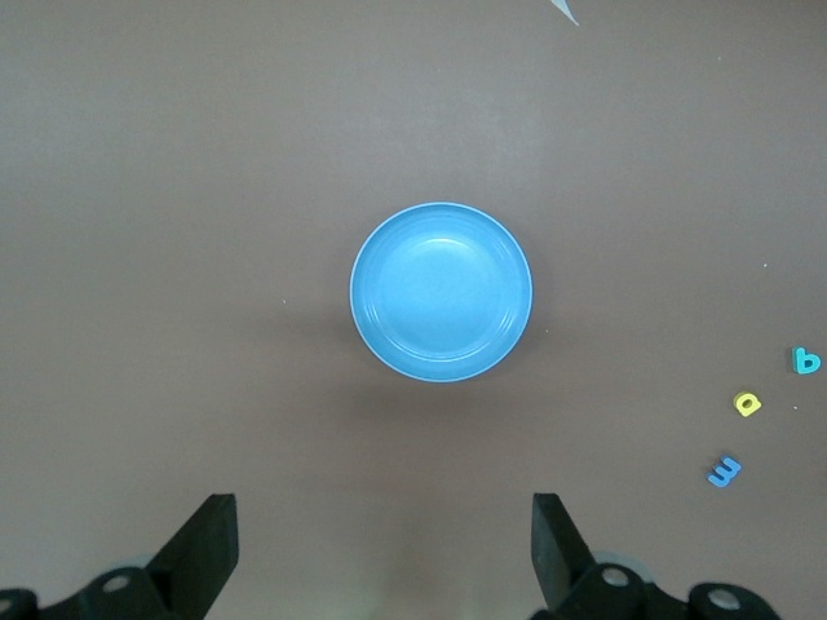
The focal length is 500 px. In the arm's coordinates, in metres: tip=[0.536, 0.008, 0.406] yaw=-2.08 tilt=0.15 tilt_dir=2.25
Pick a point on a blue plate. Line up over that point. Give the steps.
Blue plate: pixel (439, 292)
Where the gripper would land: (428, 289)
Offset right in the picture ≈ 0.012 m
Offset up in the picture ≈ -0.003 m
Picture right, in the arm's axes = (cos(yaw), sin(yaw)) = (cos(-2.08), sin(-2.08)) = (-0.487, -0.873)
Picture up, in the arm's axes = (-sin(yaw), cos(yaw)) = (0.873, -0.487)
Move = offset right × picture right + offset up × picture up = 0.012 × (-0.487, -0.873) + (-0.003) × (0.873, -0.487) = (-0.008, -0.009) m
Target = tip + move = (0.536, 0.008) + (-0.008, -0.009) = (0.528, -0.001) m
Distance to move = √((-0.008)² + (-0.009)²) = 0.012 m
Already lined up (within 0.02 m)? 0.012 < 0.02, so yes
